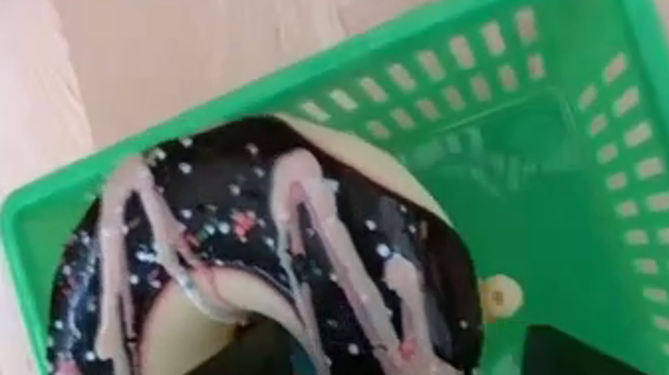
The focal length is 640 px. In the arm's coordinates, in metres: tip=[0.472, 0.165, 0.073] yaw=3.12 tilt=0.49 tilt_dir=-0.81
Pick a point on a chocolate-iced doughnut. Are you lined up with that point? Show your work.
Chocolate-iced doughnut: pixel (296, 256)
Spot straight below the gripper: (402, 354)
Gap right in the image ≈ -0.010 m
Gap up in the image ≈ 0.017 m
Image right, in the arm's axes = (cos(yaw), sin(yaw)) = (cos(3.12), sin(3.12)) = (-1.000, 0.022)
Image up, in the arm's axes = (-sin(yaw), cos(yaw)) = (-0.022, -1.000)
Move = gap right × image right + gap up × image up = -0.010 × (-1.000, 0.022) + 0.017 × (-0.022, -1.000) = (0.010, -0.017) m
Target = tip + move = (0.472, 0.165) + (0.010, -0.017) = (0.482, 0.148) m
Length of the move = √(0.010² + (-0.017)²) = 0.01972 m
Lined up (within 0.02 m)? 0.01972 < 0.02, so yes
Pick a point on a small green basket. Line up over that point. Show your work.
Small green basket: pixel (636, 177)
Spot straight below the gripper: (402, 354)
Gap right in the image ≈ 0.039 m
Gap up in the image ≈ 0.033 m
Image right, in the arm's axes = (cos(yaw), sin(yaw)) = (cos(3.12), sin(3.12)) = (-1.000, 0.022)
Image up, in the arm's axes = (-sin(yaw), cos(yaw)) = (-0.022, -1.000)
Move = gap right × image right + gap up × image up = 0.039 × (-1.000, 0.022) + 0.033 × (-0.022, -1.000) = (-0.040, -0.032) m
Target = tip + move = (0.472, 0.165) + (-0.040, -0.032) = (0.432, 0.133) m
Length of the move = √((-0.040)² + (-0.032)²) = 0.051 m
Lined up before moving (within 0.02 m)? 0.051 ≥ 0.02, so no
